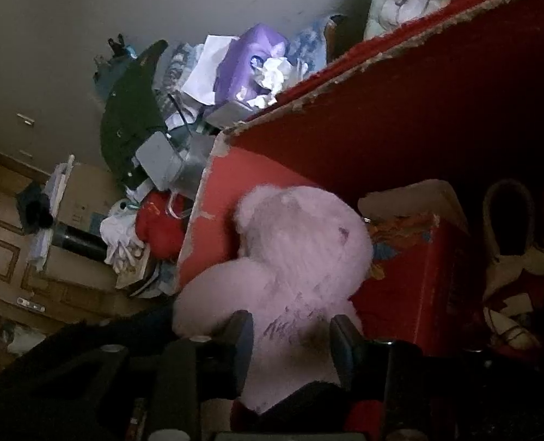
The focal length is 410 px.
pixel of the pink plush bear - (x=291, y=261)
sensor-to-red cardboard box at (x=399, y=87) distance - 151 millimeters
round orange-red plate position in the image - not found
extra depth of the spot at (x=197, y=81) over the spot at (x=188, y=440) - 542 millimeters
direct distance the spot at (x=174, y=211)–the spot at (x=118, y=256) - 339 millimeters
